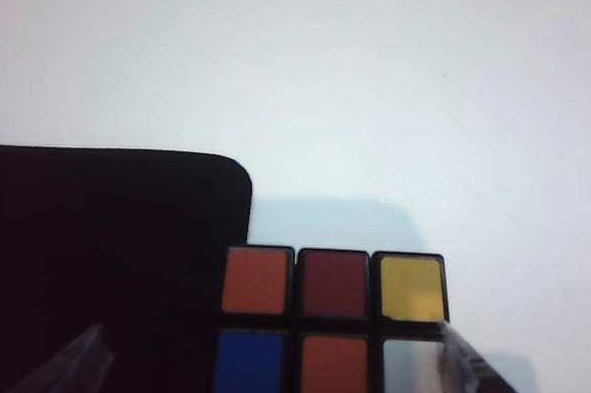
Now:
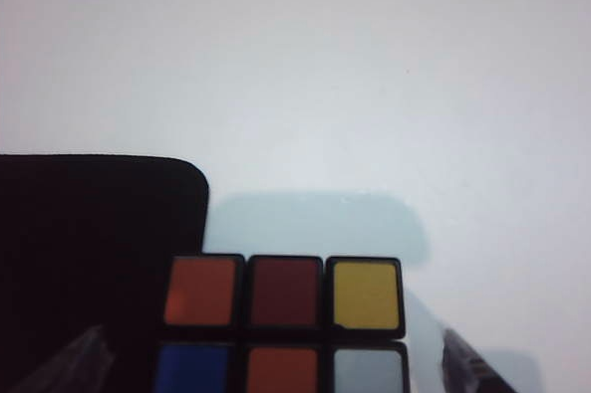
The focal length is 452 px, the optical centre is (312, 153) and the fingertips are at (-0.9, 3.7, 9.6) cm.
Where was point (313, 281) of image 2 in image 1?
[361, 274]
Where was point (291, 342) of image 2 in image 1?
[342, 332]
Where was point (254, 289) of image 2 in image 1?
[305, 280]
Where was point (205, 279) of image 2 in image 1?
[259, 269]
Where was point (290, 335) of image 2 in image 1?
[341, 325]
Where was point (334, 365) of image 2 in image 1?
[383, 355]
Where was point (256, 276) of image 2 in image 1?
[306, 268]
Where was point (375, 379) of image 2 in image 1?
[422, 370]
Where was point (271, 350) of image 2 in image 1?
[323, 339]
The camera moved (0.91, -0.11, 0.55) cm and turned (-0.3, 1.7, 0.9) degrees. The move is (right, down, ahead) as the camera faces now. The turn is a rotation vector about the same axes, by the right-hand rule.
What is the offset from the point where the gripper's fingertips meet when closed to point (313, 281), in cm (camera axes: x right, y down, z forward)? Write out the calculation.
In image 1: (361, 274)
Lens distortion: small
With the camera's turn undone = (361, 274) rotated by (0.3, -1.7, -0.9) degrees = (349, 270)
Parallax in x = 349 - 313 = 36 px
Pixels from centre = 349 - 312 = 37 px
Depth = (focal length * move right - pixels from centre * move ahead) / parallax = (452 * 0.91 - 37 * 0.55) / 36 = (411.32 - 20.35) / 36 = 390.97 / 36 = 10.9 cm
Right of the camera = (x - centre x) * depth / focal length = (313 - 312) * 10.9 / 452 = 0.0 cm
Down from the camera = (y - centre y) * depth / focal length = (281 - 153) * 10.9 / 452 = 3.1 cm
From the fingertips = (right, down, depth) - fingertips = (0.0, 3.1, 10.9) - (-0.9, 3.7, 9.6) = (0.9, -0.6, 1.3) cm
Between the fingers? maybe
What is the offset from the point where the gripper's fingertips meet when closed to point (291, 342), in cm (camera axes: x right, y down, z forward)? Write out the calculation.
In image 1: (342, 332)
Lens distortion: small
With the camera's turn undone = (342, 332) rotated by (0.3, -1.7, -0.9) degrees = (331, 329)
Parallax in x = 331 - 291 = 40 px
Pixels from centre = 331 - 312 = 19 px
Depth = (focal length * move right - pixels from centre * move ahead) / parallax = (452 * 0.91 - 19 * 0.55) / 40 = (411.32 - 10.45) / 40 = 400.87 / 40 = 10.0 cm
Right of the camera = (x - centre x) * depth / focal length = (291 - 312) * 10.0 / 452 = -0.5 cm
Down from the camera = (y - centre y) * depth / focal length = (342 - 153) * 10.0 / 452 = 4.2 cm
From the fingertips = (right, down, depth) - fingertips = (-0.5, 4.2, 10.0) - (-0.9, 3.7, 9.6) = (0.4, 0.5, 0.4) cm
Between the fingers? yes
